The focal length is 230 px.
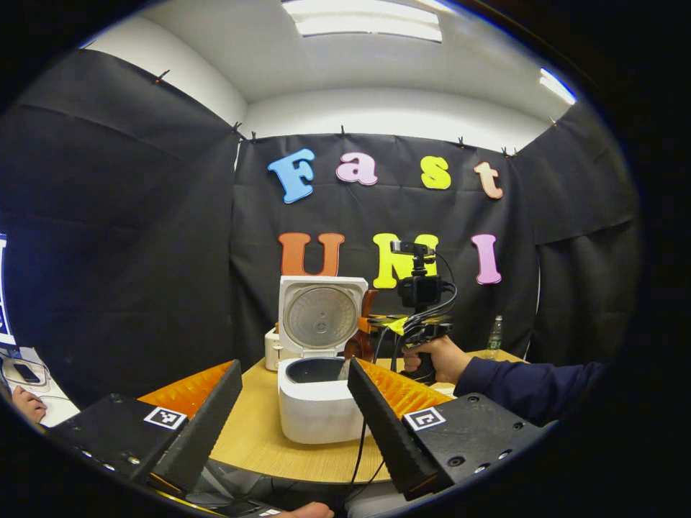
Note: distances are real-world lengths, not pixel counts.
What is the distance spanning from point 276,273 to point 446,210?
2.986 feet

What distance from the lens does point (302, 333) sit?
0.56m

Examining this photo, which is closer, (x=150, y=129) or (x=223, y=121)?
(x=150, y=129)

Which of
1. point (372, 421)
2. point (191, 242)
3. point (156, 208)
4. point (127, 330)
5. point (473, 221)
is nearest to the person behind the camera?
point (372, 421)

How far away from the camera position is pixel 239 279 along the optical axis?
0.97 meters

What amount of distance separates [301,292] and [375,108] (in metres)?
1.89

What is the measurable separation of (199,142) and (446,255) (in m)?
1.30

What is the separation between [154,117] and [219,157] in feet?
1.43

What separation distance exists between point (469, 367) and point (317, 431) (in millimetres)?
290

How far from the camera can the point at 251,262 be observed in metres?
0.98

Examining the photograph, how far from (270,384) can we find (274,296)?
1.548 ft

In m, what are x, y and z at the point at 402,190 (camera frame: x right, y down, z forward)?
(0.296, -0.389, 1.093)

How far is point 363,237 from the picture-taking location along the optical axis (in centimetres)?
106.1

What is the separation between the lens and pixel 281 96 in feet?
5.18

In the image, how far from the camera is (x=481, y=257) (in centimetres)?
101.9

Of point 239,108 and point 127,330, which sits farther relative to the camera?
point 239,108

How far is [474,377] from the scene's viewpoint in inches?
10.99

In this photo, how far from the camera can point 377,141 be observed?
1121 mm

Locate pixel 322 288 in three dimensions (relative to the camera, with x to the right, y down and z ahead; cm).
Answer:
(-5.5, 7.9, 54.3)

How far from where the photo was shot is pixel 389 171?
1.11m

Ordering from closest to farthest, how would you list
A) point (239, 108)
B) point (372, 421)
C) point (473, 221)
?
point (372, 421)
point (473, 221)
point (239, 108)

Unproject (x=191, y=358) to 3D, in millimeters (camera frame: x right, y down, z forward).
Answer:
(-587, 454, 672)

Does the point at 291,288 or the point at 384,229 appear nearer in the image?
the point at 291,288
